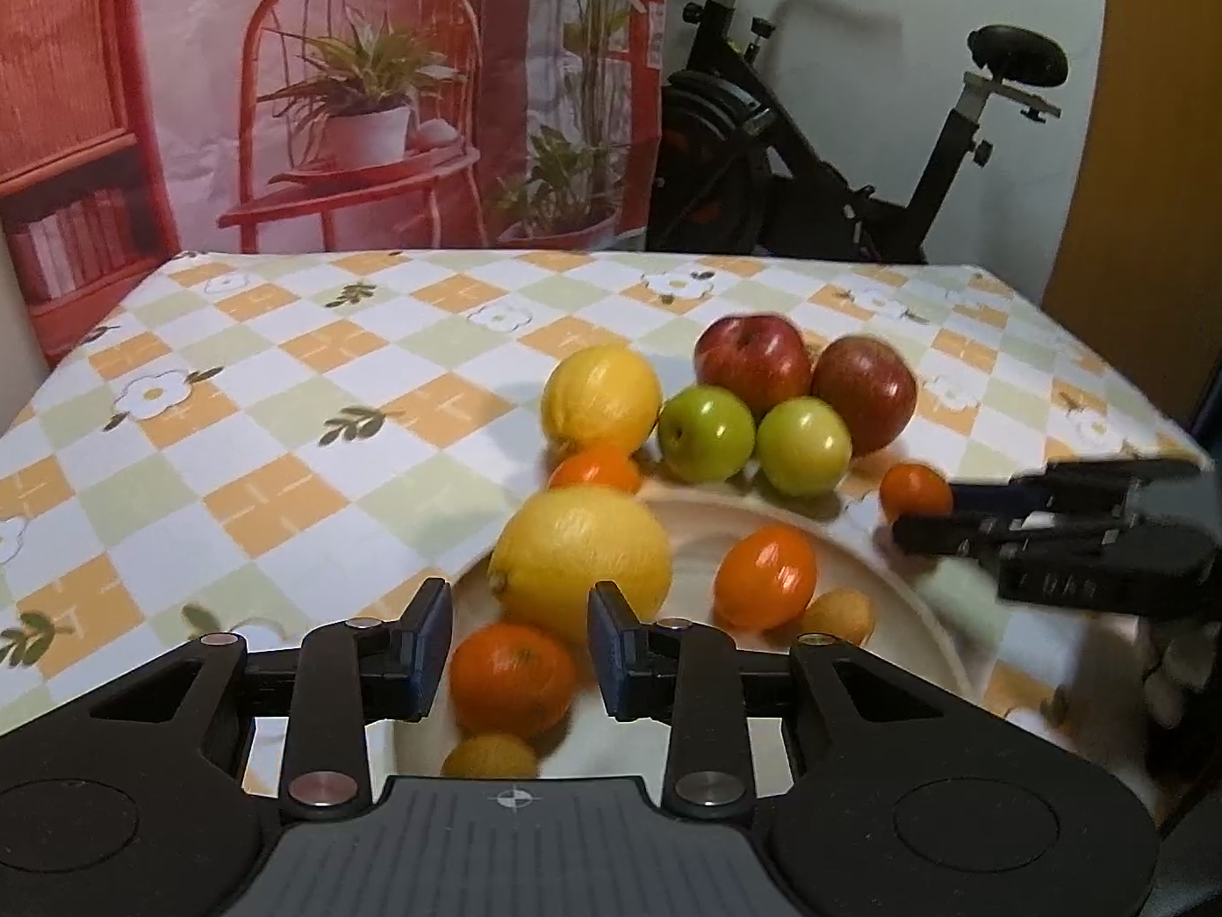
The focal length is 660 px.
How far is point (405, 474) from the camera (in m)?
0.32
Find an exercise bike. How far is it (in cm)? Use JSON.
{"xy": [722, 200], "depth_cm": 136.2}
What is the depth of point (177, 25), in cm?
59.0
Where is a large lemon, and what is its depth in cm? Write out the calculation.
Pixel: (565, 542)
Edges: (502, 532), (666, 593)
Apparent size = √((666 − 502)² + (593 − 532)²) = 175 px
Real size ≈ 5.9 cm
Distance from the camera = focal length × real size / apparent size = 660 × 5.9 / 175 = 22.3 cm
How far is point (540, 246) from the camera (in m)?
1.24
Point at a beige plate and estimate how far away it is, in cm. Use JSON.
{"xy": [702, 522], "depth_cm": 26.1}
